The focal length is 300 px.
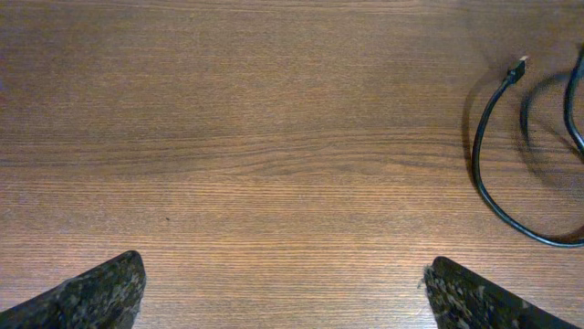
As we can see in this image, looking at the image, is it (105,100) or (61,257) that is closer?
(61,257)

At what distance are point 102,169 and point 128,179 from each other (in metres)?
0.025

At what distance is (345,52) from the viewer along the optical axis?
29.0cm

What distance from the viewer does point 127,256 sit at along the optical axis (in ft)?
0.283

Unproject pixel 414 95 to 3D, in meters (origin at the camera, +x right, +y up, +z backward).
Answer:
(0.115, 0.066, -0.279)

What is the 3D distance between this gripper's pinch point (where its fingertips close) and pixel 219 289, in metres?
0.160

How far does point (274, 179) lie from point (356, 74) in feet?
0.422

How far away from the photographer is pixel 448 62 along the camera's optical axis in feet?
0.951

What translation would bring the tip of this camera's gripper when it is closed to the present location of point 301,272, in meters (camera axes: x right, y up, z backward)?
(0.008, -0.052, -0.141)

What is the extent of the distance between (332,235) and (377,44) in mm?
191

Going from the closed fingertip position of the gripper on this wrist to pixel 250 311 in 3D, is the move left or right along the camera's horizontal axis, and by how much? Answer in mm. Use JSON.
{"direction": "left", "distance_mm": 32}

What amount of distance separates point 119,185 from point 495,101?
349mm

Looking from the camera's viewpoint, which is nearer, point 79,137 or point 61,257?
point 61,257

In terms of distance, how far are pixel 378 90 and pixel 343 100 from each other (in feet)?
0.115

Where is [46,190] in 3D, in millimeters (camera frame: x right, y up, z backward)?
(-208, -21, -247)

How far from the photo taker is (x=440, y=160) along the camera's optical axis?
0.263 m

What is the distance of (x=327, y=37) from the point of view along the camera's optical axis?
29.4 cm

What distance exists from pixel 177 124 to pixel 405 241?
22.2 centimetres

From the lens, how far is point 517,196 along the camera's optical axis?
0.256 meters

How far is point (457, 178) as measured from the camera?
259 mm

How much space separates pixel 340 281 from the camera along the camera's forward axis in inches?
9.25

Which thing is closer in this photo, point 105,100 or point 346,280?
point 346,280

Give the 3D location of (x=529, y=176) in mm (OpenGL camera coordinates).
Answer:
(211, -10, -261)

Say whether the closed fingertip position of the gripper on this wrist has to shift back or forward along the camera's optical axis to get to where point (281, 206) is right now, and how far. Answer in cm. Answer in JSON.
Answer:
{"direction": "forward", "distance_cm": 15.4}

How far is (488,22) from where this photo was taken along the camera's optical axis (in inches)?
11.97
